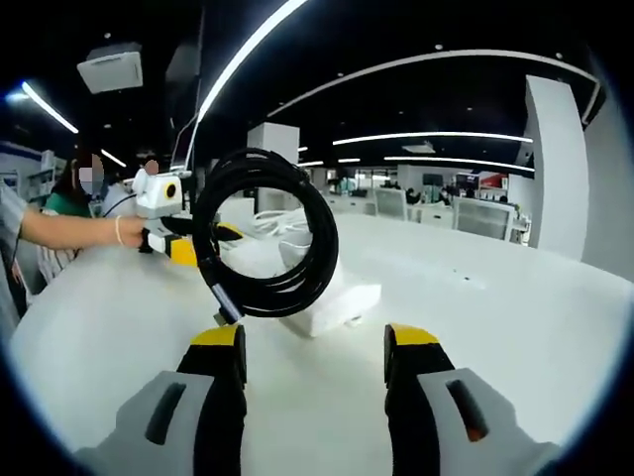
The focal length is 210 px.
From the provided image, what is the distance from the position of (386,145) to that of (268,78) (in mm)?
3142

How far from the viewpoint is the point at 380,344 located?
14.7 centimetres

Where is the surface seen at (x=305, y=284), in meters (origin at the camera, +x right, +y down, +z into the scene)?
(-0.006, 0.028, 0.124)

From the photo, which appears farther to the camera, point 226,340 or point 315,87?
point 315,87

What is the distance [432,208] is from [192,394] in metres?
2.38

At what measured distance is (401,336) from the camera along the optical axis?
8.9 cm

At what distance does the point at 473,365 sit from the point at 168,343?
0.775 feet

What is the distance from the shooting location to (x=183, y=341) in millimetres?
125

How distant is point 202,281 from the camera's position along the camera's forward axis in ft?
0.78

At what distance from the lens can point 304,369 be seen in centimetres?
12.1

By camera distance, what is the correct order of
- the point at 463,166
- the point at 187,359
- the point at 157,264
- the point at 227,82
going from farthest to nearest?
the point at 463,166, the point at 227,82, the point at 157,264, the point at 187,359

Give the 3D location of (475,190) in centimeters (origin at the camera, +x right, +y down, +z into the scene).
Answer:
(364.2, -107.3, 367.9)

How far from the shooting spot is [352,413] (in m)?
0.09

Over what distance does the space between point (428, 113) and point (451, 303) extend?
415.4cm

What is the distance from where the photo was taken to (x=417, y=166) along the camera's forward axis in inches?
173.14

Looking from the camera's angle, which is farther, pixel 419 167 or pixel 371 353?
pixel 419 167

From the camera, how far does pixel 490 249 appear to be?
433 millimetres

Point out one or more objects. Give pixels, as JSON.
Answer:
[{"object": "black cable coil", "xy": [265, 233]}]
